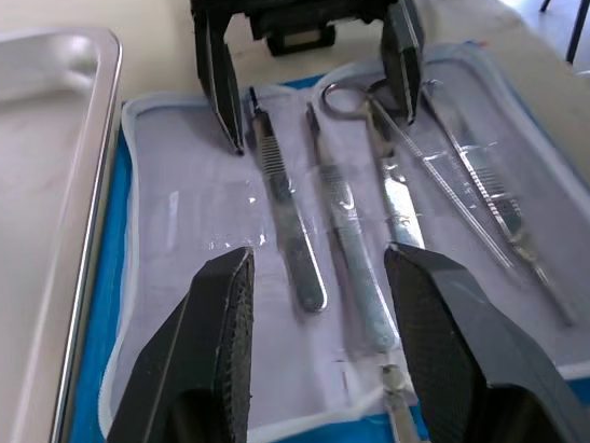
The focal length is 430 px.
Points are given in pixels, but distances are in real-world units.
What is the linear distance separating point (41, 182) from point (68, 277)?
8.9 centimetres

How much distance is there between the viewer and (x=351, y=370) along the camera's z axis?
13.3cm

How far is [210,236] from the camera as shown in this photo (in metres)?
0.169

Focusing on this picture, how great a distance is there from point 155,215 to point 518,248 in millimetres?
140

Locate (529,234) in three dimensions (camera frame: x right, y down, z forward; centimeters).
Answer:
(8.1, 0.4, 15.0)

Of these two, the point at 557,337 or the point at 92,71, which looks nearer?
the point at 557,337

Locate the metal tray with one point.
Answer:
(65, 174)

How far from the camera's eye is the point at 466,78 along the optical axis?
0.202m

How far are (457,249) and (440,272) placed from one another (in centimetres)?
8.0

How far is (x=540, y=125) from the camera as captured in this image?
0.181 m

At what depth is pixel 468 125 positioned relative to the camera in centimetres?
18.3

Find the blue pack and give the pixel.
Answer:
(123, 282)

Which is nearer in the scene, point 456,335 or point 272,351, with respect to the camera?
point 456,335

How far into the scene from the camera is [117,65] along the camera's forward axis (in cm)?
21.5

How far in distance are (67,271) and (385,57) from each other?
165mm

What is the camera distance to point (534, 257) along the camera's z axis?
14.5 cm

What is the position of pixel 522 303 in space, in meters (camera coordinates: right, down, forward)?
(0.072, 0.026, 0.137)

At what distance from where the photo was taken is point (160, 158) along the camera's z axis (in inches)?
7.75

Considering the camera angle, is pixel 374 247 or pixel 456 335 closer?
pixel 456 335
